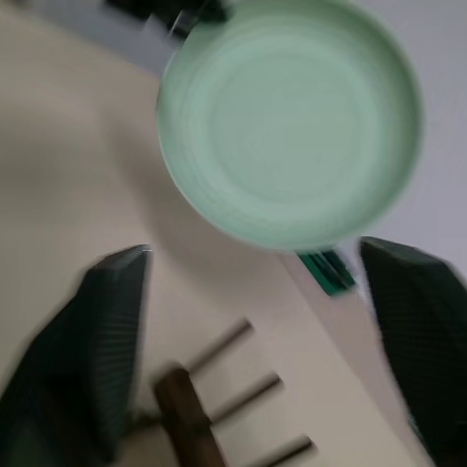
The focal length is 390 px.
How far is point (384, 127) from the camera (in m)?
0.307
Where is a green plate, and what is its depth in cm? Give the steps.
Pixel: (291, 109)
Edge pixels: (159, 125), (420, 125)
Size in the image = 420 - 159 = 261 px
True size ~ 21.1 cm
Distance from the camera = focal length * true size / size in the image = 390 * 21.1 / 261 = 31.5 cm
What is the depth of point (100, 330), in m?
0.066
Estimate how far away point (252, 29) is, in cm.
31.3
